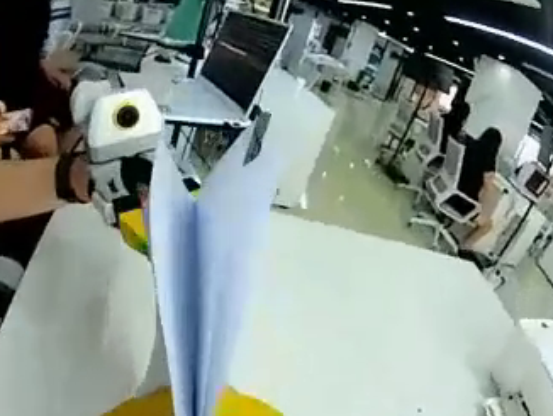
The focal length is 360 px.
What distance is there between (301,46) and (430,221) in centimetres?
217.4

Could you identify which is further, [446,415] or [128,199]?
[446,415]

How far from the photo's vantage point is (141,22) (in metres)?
4.07

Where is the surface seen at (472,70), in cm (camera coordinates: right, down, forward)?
(329.7, -218.3, 487.1)

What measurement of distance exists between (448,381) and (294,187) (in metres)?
1.90

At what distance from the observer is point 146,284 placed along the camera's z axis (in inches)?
18.91

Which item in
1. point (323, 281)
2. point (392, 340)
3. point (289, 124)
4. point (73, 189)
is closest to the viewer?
point (73, 189)

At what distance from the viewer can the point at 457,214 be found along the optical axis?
2767mm

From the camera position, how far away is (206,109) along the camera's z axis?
781 mm

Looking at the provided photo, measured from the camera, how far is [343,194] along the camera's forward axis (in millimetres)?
3381

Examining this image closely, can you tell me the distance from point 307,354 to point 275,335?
0.06m

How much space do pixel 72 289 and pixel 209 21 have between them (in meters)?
1.38

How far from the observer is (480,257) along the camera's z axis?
3227 millimetres

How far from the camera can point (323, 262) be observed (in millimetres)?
717

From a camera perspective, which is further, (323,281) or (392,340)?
(323,281)

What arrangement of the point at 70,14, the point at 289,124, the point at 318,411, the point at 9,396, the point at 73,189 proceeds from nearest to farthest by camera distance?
the point at 9,396 → the point at 73,189 → the point at 318,411 → the point at 289,124 → the point at 70,14

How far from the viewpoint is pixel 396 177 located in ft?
14.40

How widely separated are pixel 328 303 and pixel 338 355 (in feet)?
0.37

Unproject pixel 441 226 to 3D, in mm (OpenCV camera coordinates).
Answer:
(1672, 159, 3307)

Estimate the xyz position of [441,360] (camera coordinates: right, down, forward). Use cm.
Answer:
(33.9, 28.2, 60.0)

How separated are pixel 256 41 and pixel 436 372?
79.3cm

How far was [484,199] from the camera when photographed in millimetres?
2897

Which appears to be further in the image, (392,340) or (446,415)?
(392,340)
